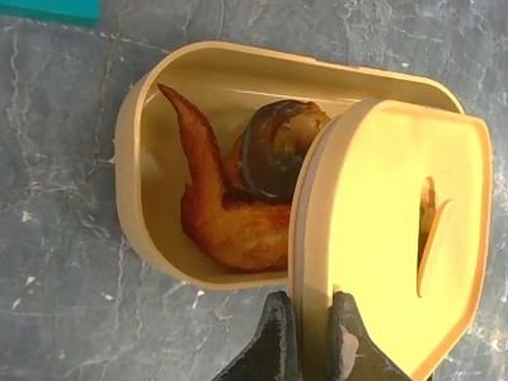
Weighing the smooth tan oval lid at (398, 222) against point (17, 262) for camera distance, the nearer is the smooth tan oval lid at (398, 222).
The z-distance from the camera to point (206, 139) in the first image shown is 24.4 cm.
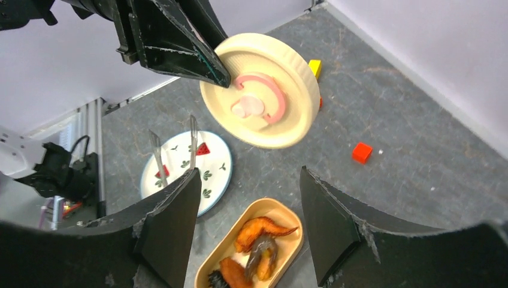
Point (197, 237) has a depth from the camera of 47.5 cm.
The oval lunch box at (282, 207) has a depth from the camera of 42.3 cm.
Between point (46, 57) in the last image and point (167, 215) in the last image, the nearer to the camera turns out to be point (167, 215) in the last image.
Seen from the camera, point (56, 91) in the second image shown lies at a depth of 72.3 cm.
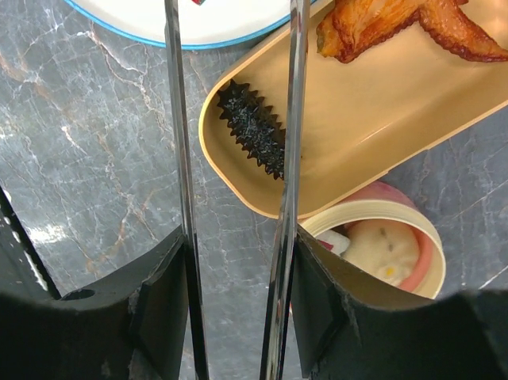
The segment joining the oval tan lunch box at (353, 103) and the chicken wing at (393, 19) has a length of 5.4 cm.
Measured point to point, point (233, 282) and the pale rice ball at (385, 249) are 13.4 cm apart.
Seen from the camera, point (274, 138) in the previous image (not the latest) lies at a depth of 26.8 cm.
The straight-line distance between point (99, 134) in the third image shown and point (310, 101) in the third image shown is 14.8 cm.
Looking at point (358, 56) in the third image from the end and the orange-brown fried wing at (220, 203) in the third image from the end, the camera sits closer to the orange-brown fried wing at (220, 203) in the third image from the end.
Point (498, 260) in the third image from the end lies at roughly 37.2 cm from the camera.
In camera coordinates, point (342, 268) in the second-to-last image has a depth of 8.1 cm.
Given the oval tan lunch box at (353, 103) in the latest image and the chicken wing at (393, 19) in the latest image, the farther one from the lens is the oval tan lunch box.
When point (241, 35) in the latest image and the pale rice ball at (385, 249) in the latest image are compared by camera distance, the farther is the pale rice ball at (385, 249) in the latest image.
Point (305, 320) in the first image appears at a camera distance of 11.7 cm.
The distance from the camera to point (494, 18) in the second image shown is 36.9 cm.
